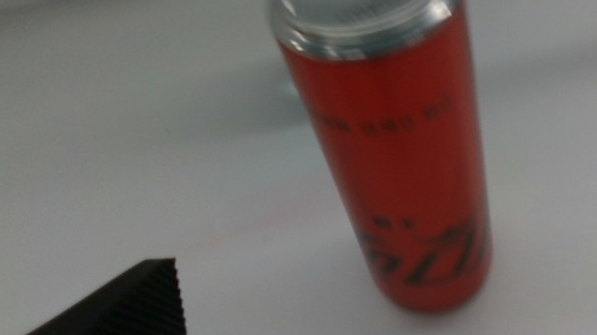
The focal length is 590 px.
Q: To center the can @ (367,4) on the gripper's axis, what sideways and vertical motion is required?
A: Left: 1 centimeter, then up: 5 centimeters.
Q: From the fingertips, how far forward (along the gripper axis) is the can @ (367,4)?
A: 6 centimeters.
